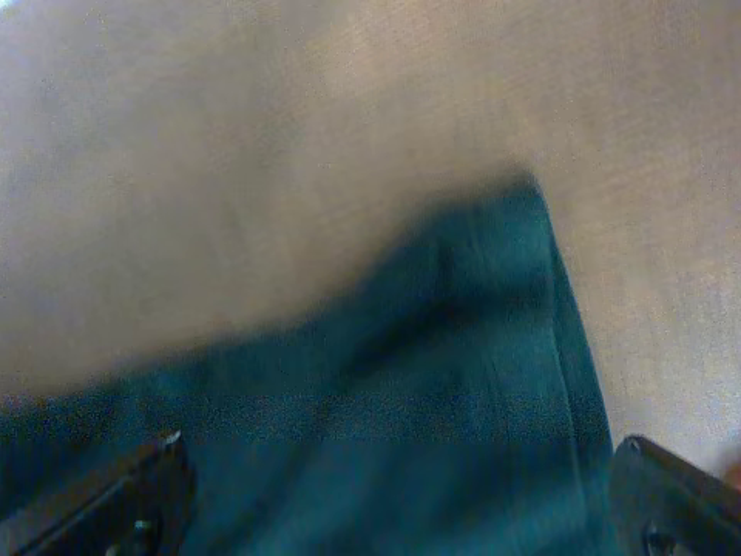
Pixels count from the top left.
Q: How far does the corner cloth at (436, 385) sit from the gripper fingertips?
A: Roughly 7.3 cm
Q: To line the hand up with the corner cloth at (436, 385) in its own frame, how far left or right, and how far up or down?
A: Right by 1.2 cm, down by 3.1 cm
